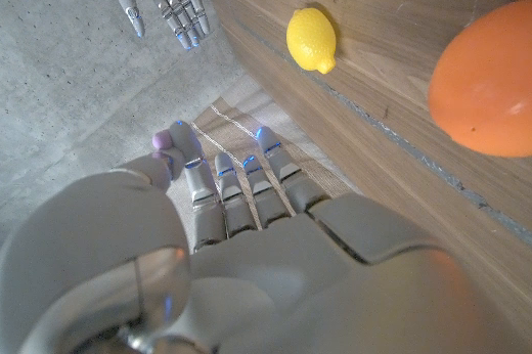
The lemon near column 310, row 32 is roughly 5.9 cm across.
